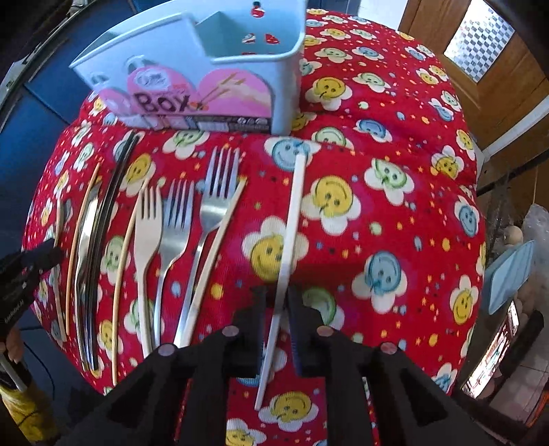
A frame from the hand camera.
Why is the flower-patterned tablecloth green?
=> The flower-patterned tablecloth is actually red, not green.
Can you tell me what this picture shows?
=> A black gripper reaches over a table with a smiley-flower cloth, where forks and assorted sticks lie in front of a pale blue container, with a thin white stick between the gripper's jaws.
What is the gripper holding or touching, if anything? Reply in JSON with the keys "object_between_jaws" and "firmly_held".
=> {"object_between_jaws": "thin white stick", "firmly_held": "unclear"}
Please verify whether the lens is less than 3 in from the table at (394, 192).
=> No.
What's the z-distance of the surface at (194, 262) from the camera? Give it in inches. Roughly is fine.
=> 5
